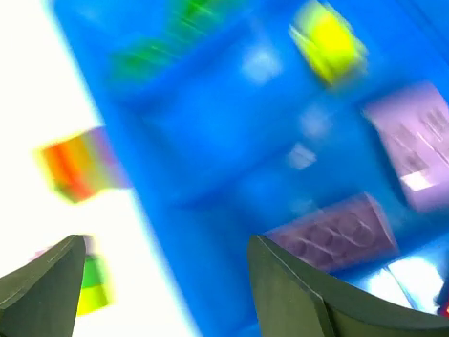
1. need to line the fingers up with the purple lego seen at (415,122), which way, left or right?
right
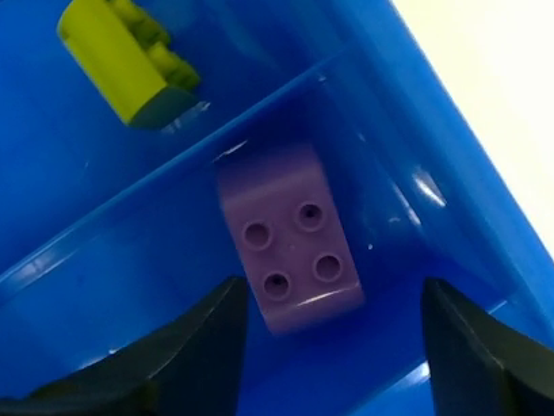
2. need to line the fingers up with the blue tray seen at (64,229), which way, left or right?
left
